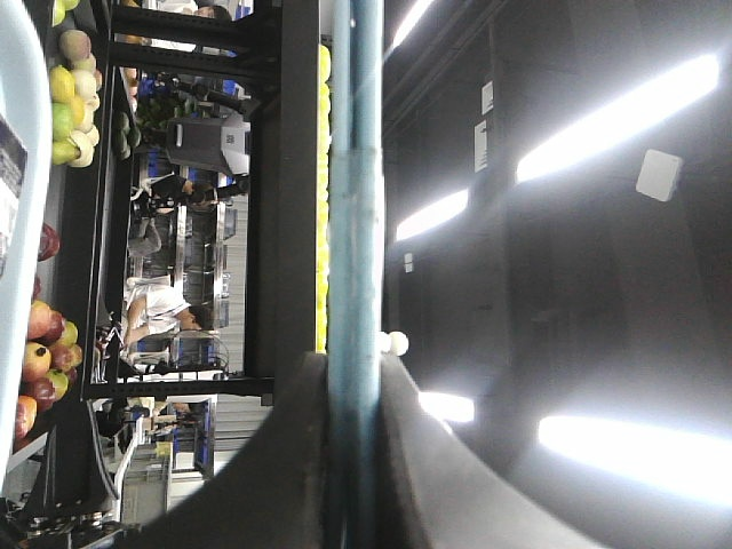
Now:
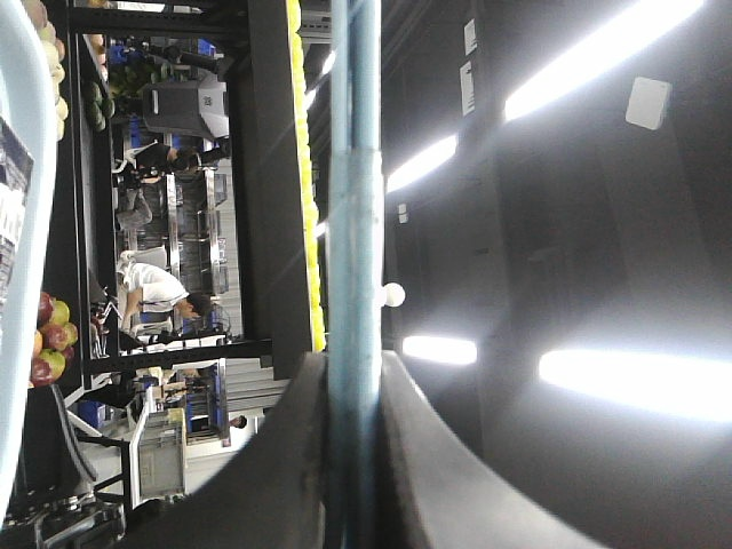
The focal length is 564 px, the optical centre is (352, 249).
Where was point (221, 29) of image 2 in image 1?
[252, 73]
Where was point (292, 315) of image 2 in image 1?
[296, 354]
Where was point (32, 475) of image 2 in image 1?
[56, 487]
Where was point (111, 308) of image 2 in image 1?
[114, 333]
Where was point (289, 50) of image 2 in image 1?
[317, 98]
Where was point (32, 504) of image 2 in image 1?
[60, 516]
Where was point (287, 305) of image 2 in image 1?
[292, 345]
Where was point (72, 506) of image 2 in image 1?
[96, 521]
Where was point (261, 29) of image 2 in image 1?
[292, 76]
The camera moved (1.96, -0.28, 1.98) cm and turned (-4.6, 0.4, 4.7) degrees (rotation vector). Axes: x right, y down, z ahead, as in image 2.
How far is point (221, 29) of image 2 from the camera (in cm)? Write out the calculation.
In image 1: (252, 73)
Lens distortion: small
With the camera's turn undone = (252, 73) rotated by (4.6, -0.4, -4.7) degrees = (229, 31)
Parallax in x = 229 - 221 = 8 px, too small to triangulate
Depth by eye ~ 185.0 cm
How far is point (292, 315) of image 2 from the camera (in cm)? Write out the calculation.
In image 1: (296, 354)
Lens distortion: small
With the camera's turn undone = (296, 354) rotated by (4.6, -0.4, -4.7) degrees = (300, 312)
Parallax in x = 300 - 292 = 8 px, too small to triangulate
Depth by eye ~ 145.7 cm
